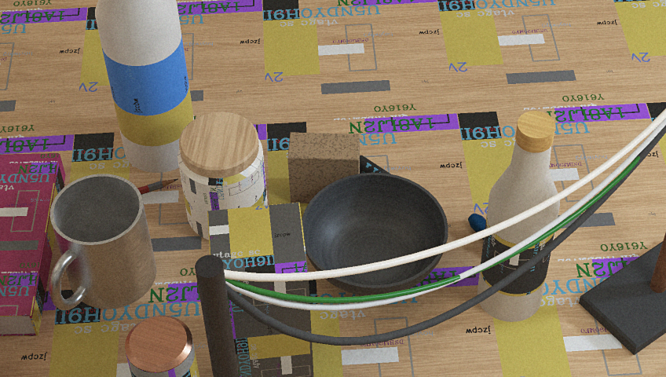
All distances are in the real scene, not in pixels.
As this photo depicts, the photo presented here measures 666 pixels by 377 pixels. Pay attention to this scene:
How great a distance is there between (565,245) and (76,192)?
466 millimetres

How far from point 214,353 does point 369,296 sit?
0.126 metres

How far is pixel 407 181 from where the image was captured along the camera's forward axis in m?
1.175

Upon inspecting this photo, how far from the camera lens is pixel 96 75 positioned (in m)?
1.346

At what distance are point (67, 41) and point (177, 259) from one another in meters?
0.345

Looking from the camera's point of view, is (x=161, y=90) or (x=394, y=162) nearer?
(x=161, y=90)

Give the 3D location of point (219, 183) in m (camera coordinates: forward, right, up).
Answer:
(1.120, -0.104, 0.005)

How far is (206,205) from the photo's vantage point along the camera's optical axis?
45.09 inches

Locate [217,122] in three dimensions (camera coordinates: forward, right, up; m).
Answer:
(1.145, -0.108, 0.062)

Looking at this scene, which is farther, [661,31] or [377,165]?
[661,31]

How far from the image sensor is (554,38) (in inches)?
54.08

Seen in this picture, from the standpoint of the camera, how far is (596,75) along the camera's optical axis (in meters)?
1.334

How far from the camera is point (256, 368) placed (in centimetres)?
101.2

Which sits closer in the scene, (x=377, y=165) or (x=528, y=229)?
(x=528, y=229)

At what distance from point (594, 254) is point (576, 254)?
18mm

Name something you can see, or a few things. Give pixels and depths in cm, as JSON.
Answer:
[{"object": "mug", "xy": [104, 262], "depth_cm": 109.0}, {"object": "bottle", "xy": [510, 201], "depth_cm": 101.5}]

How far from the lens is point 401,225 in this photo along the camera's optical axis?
1.189m

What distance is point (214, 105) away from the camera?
51.71 inches
